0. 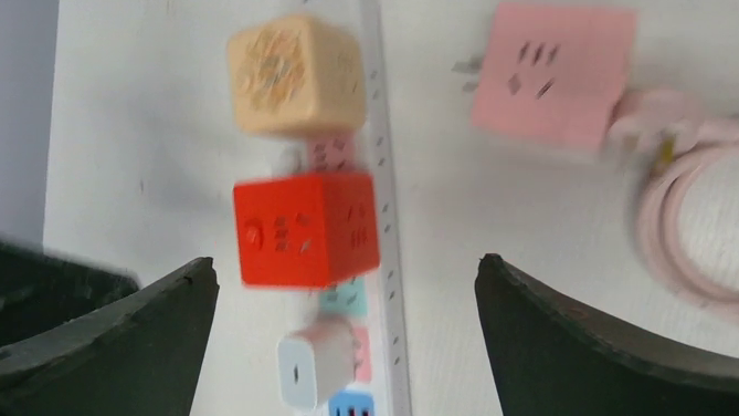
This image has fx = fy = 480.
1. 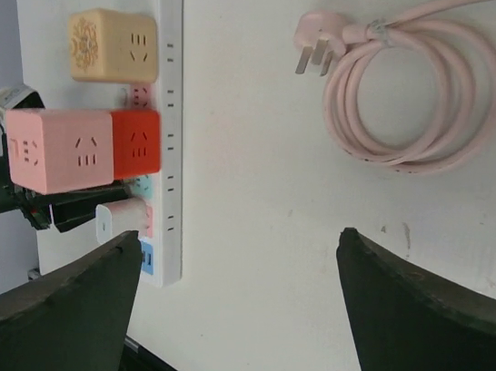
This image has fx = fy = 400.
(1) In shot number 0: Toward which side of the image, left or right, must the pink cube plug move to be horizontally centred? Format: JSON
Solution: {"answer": "left"}
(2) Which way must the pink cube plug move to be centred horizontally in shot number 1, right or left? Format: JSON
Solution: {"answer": "right"}
